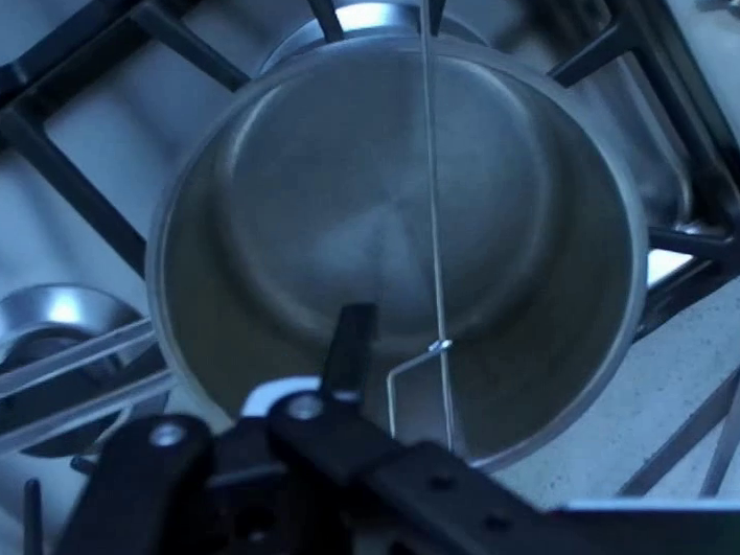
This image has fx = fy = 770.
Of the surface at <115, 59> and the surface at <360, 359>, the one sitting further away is the surface at <115, 59>.
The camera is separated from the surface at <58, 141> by 41.3 centimetres.
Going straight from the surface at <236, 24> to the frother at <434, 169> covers 13.1 centimetres.
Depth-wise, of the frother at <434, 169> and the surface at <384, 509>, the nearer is the surface at <384, 509>.
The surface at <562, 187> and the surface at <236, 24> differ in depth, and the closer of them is the surface at <562, 187>.
